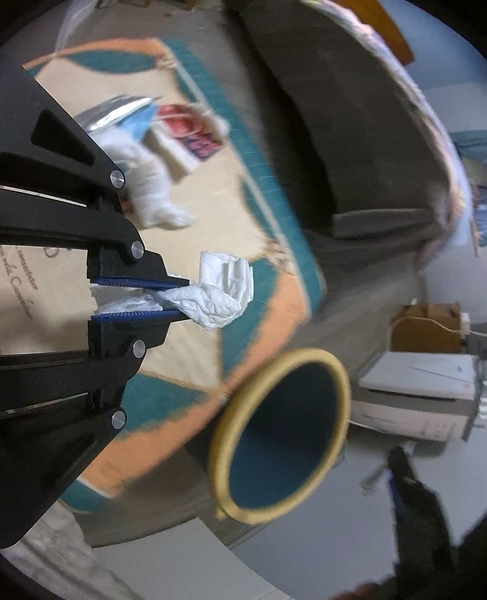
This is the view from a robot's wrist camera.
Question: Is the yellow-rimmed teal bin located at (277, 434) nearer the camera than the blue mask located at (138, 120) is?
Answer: No.

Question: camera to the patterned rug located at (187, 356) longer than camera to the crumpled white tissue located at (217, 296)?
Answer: Yes.

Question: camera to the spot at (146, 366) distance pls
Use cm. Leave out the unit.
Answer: 17.3

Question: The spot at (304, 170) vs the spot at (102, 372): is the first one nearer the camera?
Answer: No.

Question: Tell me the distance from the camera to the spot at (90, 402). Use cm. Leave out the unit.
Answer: 6.2

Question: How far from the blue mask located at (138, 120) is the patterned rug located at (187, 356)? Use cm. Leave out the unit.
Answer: 21.6

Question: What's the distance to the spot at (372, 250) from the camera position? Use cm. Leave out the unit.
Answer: 53.2

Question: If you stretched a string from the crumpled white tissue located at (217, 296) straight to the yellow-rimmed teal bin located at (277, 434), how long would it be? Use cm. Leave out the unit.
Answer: 38.3

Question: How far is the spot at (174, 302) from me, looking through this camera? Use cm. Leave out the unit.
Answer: 10.7

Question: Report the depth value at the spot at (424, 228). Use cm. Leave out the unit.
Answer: 38.6

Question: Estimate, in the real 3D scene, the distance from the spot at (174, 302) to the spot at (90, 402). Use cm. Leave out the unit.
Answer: 6.0

